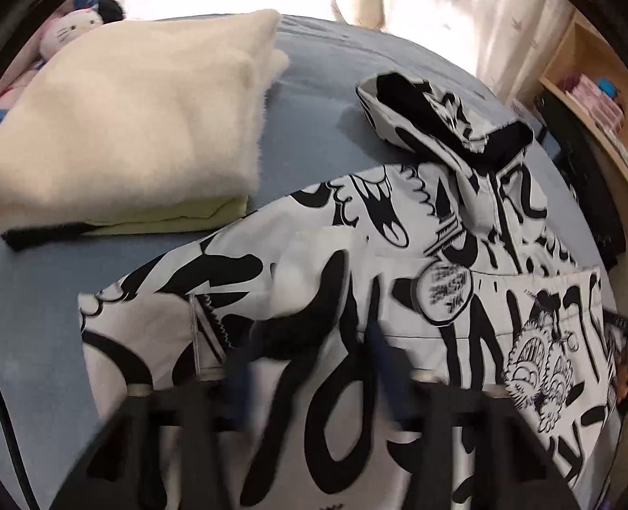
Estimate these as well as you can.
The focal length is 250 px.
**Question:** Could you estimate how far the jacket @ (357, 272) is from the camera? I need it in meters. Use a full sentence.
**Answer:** The estimated depth of the jacket @ (357, 272) from the camera is 0.129 m.

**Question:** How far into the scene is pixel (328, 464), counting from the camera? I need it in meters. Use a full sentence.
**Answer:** Pixel (328, 464) has a depth from the camera of 0.084 m.

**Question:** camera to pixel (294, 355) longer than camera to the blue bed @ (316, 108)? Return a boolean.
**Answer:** False

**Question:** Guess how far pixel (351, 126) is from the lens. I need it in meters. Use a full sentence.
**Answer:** From the lens, pixel (351, 126) is about 0.223 m away.

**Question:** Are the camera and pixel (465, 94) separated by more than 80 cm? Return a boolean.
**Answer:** False

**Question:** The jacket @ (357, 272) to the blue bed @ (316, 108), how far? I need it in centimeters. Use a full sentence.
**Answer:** The direct distance between the jacket @ (357, 272) and the blue bed @ (316, 108) works out to 18.9 cm.

